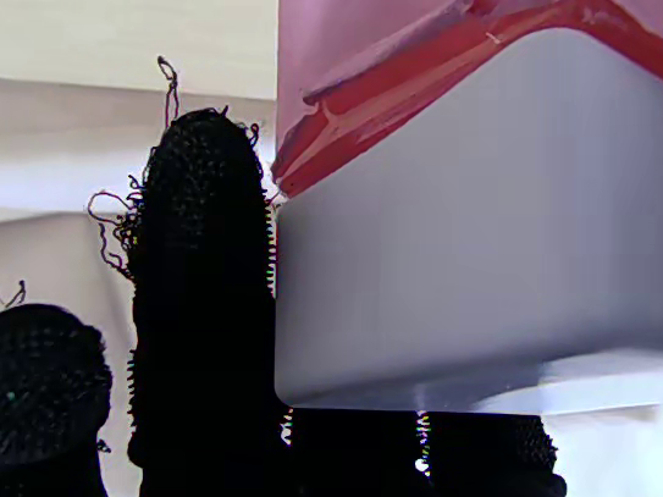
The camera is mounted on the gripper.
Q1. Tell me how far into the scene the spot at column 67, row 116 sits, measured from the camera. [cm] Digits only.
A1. 53.8

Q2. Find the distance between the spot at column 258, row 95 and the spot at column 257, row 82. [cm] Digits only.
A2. 2.0

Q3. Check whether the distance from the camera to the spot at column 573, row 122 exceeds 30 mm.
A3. Yes

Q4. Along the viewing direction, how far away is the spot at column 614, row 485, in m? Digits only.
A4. 0.527

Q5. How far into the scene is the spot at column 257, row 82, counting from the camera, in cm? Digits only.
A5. 52.6

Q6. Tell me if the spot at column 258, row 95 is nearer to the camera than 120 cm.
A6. Yes

